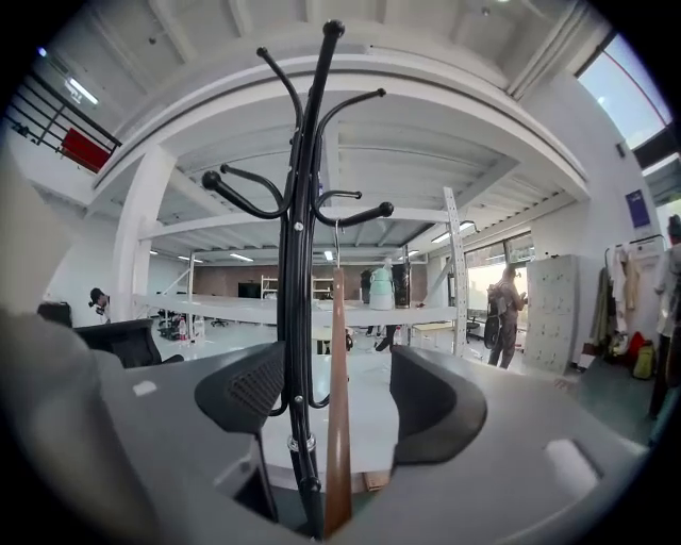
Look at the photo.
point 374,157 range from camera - 1.49 meters.
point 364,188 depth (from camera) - 2.06 meters.
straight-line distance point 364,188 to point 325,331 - 2.38 meters.
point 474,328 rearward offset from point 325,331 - 0.56 meters.
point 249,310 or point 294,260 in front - Point 294,260.
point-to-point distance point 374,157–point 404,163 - 0.37 meters.
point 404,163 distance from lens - 1.54 meters.
